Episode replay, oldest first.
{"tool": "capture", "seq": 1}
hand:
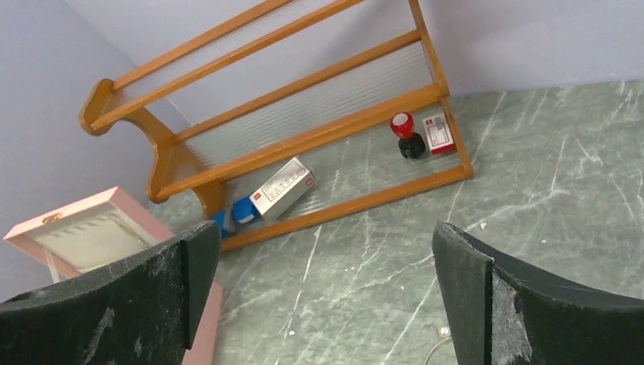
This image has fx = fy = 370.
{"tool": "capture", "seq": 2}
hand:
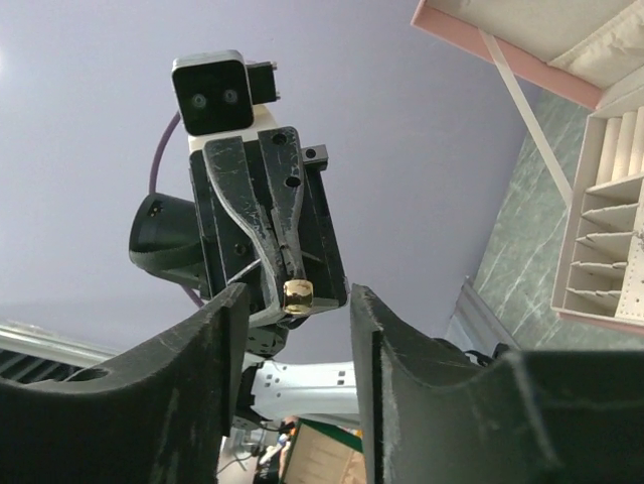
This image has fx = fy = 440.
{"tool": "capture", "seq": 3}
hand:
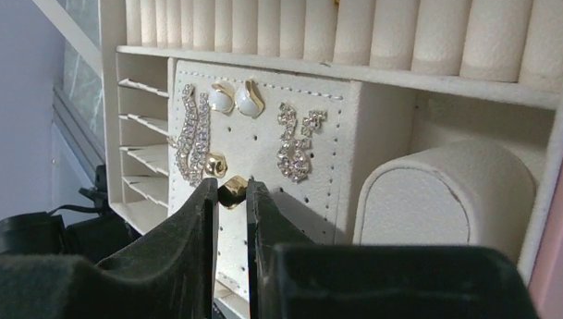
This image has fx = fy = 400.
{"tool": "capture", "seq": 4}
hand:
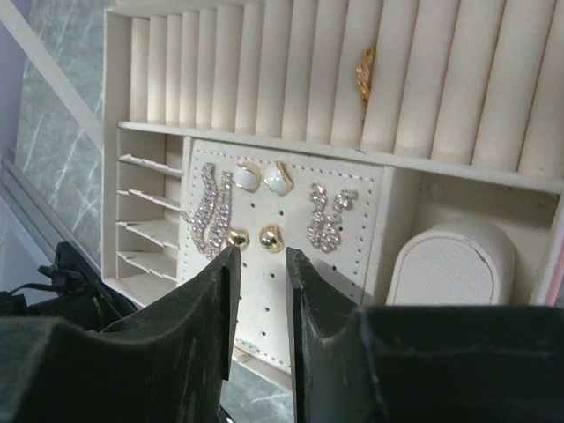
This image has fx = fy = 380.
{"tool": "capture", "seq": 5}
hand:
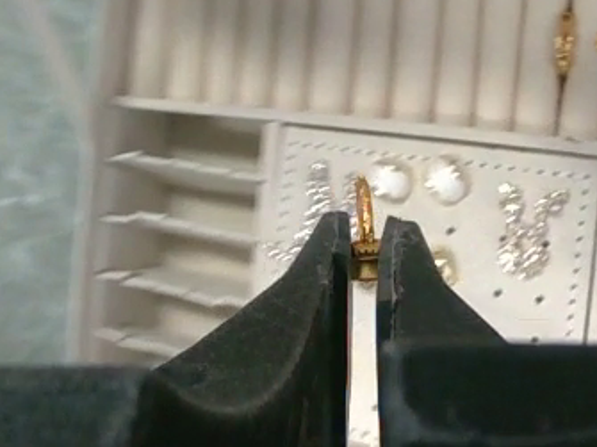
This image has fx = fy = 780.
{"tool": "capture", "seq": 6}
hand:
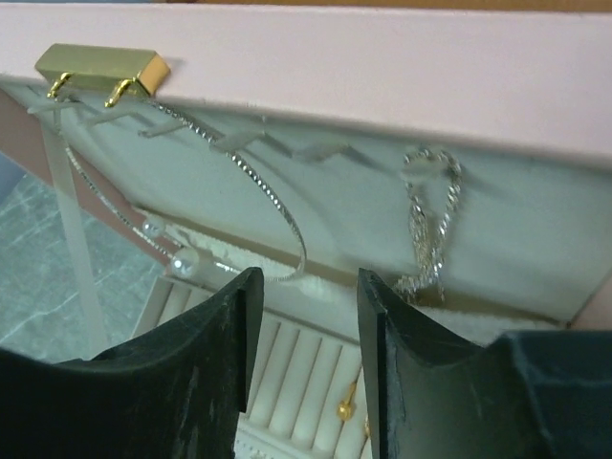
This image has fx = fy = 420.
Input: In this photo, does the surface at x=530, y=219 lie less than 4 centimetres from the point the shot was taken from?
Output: no
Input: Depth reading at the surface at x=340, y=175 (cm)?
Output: 12.0
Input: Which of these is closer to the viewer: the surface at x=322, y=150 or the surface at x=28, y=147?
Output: surface at x=322, y=150
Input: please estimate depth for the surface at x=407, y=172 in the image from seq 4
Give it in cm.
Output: 14.0
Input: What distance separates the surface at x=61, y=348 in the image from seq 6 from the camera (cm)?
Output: 39.4
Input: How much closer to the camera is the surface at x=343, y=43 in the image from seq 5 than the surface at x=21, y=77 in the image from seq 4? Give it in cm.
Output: 24.0
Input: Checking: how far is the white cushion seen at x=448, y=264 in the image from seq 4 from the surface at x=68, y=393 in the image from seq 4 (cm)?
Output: 11.0
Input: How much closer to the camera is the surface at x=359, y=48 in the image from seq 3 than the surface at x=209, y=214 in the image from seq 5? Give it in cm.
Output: 15.4
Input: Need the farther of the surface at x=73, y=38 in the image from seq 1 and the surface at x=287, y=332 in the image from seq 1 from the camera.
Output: surface at x=73, y=38 in the image from seq 1
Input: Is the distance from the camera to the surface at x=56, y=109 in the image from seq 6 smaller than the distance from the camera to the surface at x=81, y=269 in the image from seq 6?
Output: yes
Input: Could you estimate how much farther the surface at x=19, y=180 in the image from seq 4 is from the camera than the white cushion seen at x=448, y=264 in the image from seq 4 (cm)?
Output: 39.1
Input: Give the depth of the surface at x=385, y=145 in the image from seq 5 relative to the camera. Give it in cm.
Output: 23.9
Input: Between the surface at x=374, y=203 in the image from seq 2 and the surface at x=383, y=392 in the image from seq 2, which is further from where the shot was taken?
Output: surface at x=374, y=203 in the image from seq 2
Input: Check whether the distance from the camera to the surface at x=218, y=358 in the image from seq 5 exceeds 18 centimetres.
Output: no
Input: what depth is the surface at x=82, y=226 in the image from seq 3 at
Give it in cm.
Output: 39.1
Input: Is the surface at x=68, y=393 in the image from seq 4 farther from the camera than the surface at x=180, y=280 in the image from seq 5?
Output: no
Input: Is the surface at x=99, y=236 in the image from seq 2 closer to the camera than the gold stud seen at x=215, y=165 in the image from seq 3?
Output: no
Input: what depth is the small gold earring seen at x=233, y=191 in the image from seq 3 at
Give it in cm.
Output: 15.7
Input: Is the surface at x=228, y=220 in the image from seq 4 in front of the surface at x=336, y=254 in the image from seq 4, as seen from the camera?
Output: no
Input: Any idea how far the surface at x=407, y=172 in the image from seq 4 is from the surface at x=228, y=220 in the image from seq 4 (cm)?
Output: 8.5
